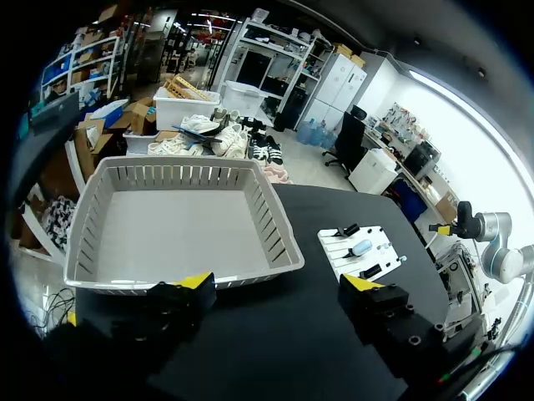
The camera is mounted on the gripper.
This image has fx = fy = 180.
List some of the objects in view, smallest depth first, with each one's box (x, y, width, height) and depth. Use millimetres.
1. gray plastic basket: [64, 156, 240, 139], 243 mm
2. white plastic board: [318, 226, 83, 56], 387 mm
3. white plastic bin: [153, 87, 67, 44], 740 mm
4. white sneaker: [180, 114, 40, 20], 776 mm
5. white sneaker: [224, 131, 24, 28], 819 mm
6. white sneaker: [212, 124, 29, 32], 848 mm
7. white sneaker: [213, 108, 15, 16], 1000 mm
8. white sneaker: [229, 109, 11, 15], 1109 mm
9. white plastic bin: [222, 81, 46, 36], 1149 mm
10. white refrigerator: [300, 53, 66, 77], 2516 mm
11. black office chair: [322, 106, 44, 73], 2526 mm
12. blue water jug: [297, 119, 19, 26], 2826 mm

